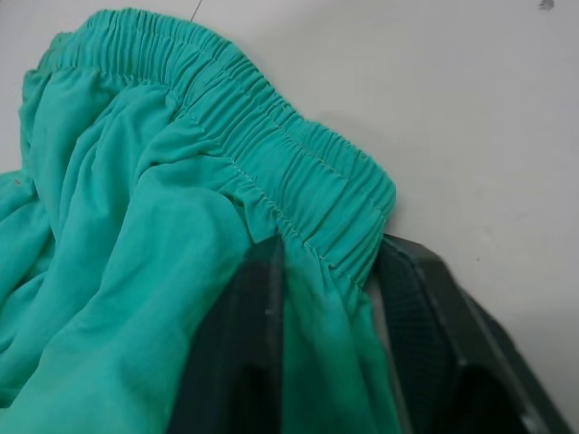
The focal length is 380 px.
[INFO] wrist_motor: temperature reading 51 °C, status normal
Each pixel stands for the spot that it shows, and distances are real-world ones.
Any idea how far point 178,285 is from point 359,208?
48 mm
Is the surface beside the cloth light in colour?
Yes, the surface beside the cloth is light in colour.
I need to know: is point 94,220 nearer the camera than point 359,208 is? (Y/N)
N
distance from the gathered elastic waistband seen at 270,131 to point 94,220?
61 mm
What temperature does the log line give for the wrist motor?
The log line gives a wrist motor temperature of 51 °C.
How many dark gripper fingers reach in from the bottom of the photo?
There are two dark gripper fingers.
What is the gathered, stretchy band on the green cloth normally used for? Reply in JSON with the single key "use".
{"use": "holding a garment snugly in place on the body"}
